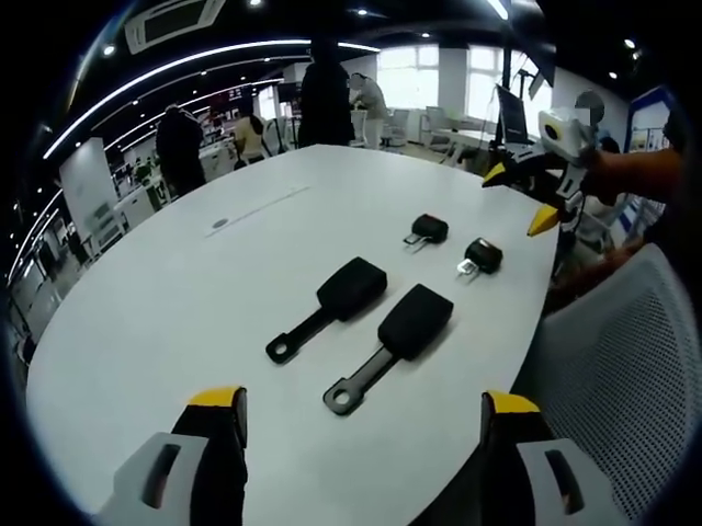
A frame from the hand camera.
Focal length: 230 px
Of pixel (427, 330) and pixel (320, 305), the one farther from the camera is pixel (320, 305).
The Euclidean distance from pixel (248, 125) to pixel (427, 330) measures one hundred sixteen inches.
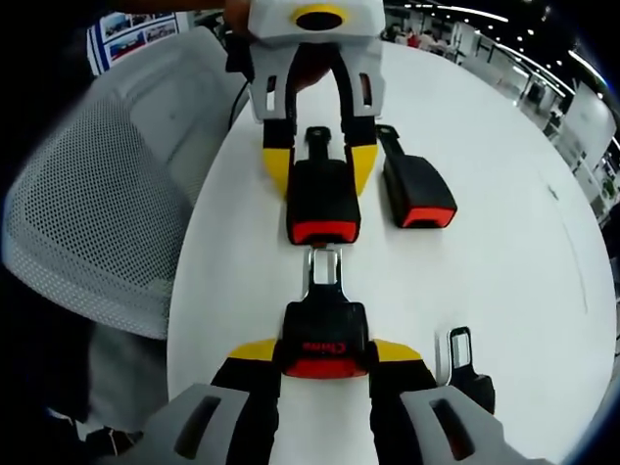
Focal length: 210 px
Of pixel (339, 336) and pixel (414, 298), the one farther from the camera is pixel (414, 298).
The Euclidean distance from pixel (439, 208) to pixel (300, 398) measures seven inches.
